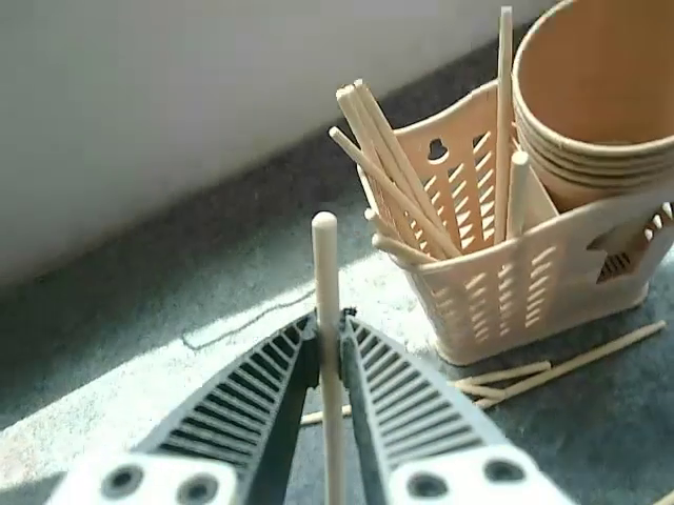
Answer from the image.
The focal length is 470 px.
depth check: the single chopstick @ (x=324, y=264) vs the basket @ (x=527, y=278), which is farther
a) the basket b) the single chopstick
a
What's the distance to the point at (x=315, y=403) from the camera position?
a) 54 cm b) 133 cm c) 35 cm d) 85 cm
c
what depth is the cups @ (x=600, y=95) at
a) 22 cm b) 11 cm c) 5 cm d) 2 cm
a
How far is the point at (x=106, y=69) from me, looking through this camera?
a) 35 cm b) 21 cm
a
depth check: the point at (x=203, y=154) vs the point at (x=64, y=86), which is farther
a) the point at (x=203, y=154) b) the point at (x=64, y=86)
a
If you stretched a string from the basket @ (x=527, y=278) straight to the single chopstick @ (x=324, y=264), how long would it be?
a) 35 cm b) 22 cm c) 14 cm d) 9 cm
c
Tell me: the point at (x=256, y=251) or the point at (x=532, y=354), which is nearer the camera?
a) the point at (x=256, y=251) b) the point at (x=532, y=354)
b
Quick one: depth of the point at (x=361, y=256)?
a) 39 cm b) 9 cm c) 19 cm
a
